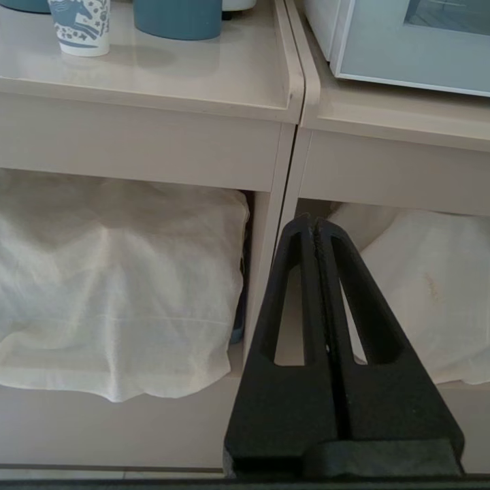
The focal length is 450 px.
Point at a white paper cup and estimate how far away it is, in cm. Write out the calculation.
Position in the image: (79, 41)
Edges: (55, 28), (109, 28)
Apparent size = 109 - 55 = 54 px
Actual size ≈ 5.4 cm
Distance from the camera = focal length * actual size / apparent size = 450 * 5.4 / 54 = 45.0 cm
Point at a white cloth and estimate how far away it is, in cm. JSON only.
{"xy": [45, 281], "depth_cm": 70.1}
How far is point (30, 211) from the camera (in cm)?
69.9
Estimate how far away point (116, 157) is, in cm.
48.0
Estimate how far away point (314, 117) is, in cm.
45.1
